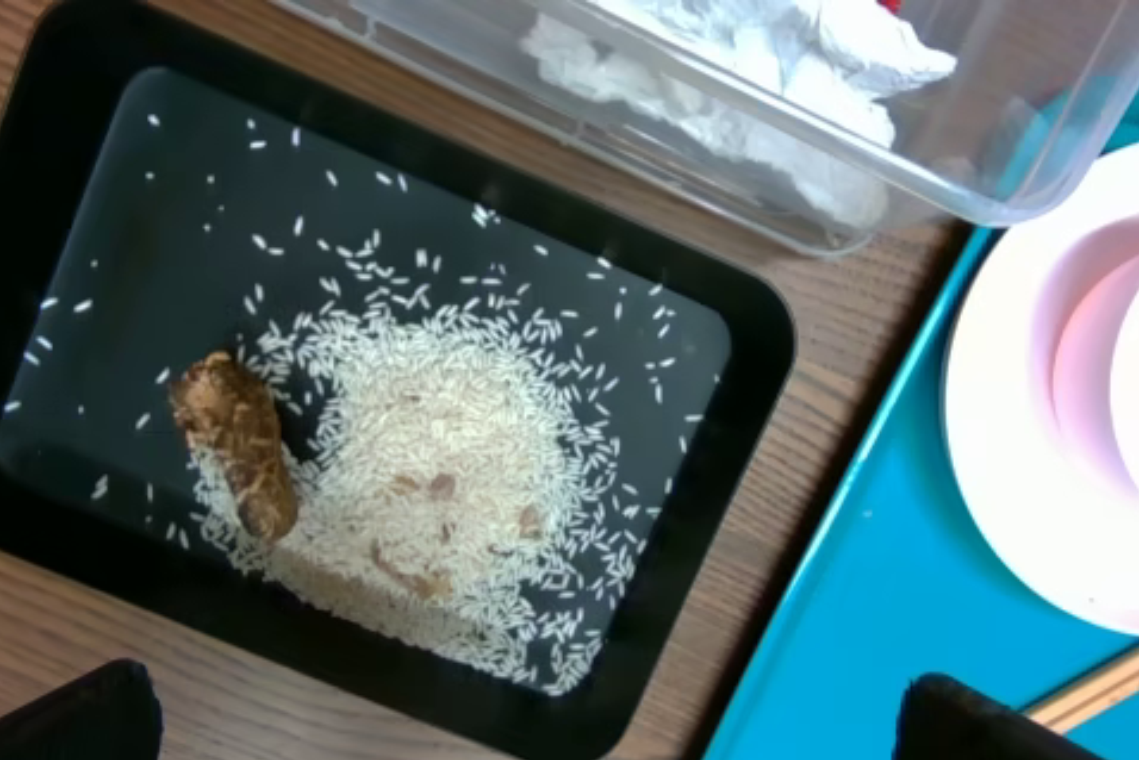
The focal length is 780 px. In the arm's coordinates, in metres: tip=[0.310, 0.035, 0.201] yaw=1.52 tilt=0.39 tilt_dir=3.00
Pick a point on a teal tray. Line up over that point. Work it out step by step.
Teal tray: at (906, 606)
Spot straight below the gripper: (507, 482)
Error right in the image ≈ 0.161 m
Error up in the image ≈ -0.049 m
Image right, in the arm's axes = (cos(yaw), sin(yaw)) = (cos(1.52), sin(1.52)) = (0.051, 0.999)
Image up, in the arm's axes = (-sin(yaw), cos(yaw)) = (-0.999, 0.051)
Move = error right × image right + error up × image up = 0.161 × (0.051, 0.999) + (-0.049) × (-0.999, 0.051) = (0.057, 0.158) m
Goal = tip + move = (0.310, 0.035) + (0.057, 0.158) = (0.367, 0.193) m
Length of the move = √(0.057² + 0.158²) = 0.168 m
Lined up already (within 0.02 m)? 0.168 ≥ 0.02, so no
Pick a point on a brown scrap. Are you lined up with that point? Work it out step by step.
Brown scrap: at (220, 396)
Spot straight below the gripper: (507, 482)
Error right in the image ≈ -0.101 m
Error up in the image ≈ 0.032 m
Image right, in the arm's axes = (cos(yaw), sin(yaw)) = (cos(1.52), sin(1.52)) = (0.051, 0.999)
Image up, in the arm's axes = (-sin(yaw), cos(yaw)) = (-0.999, 0.051)
Move = error right × image right + error up × image up = -0.101 × (0.051, 0.999) + 0.032 × (-0.999, 0.051) = (-0.037, -0.099) m
Goal = tip + move = (0.310, 0.035) + (-0.037, -0.099) = (0.273, -0.064) m
Length of the move = √((-0.037)² + (-0.099)²) = 0.106 m
Lined up (within 0.02 m)? 0.106 ≥ 0.02, so no
